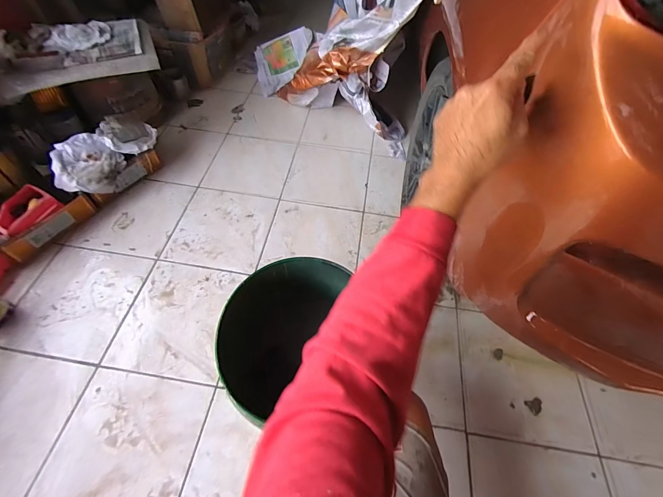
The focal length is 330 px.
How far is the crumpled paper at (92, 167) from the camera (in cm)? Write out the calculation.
Endpoints: (51, 163), (126, 163)
Real size ≈ 23.8 cm
Apparent size = 126 - 51 = 75 px
Distance from the camera = focal length · real size / apparent size = 330 · 23.8 / 75 = 104.7 cm
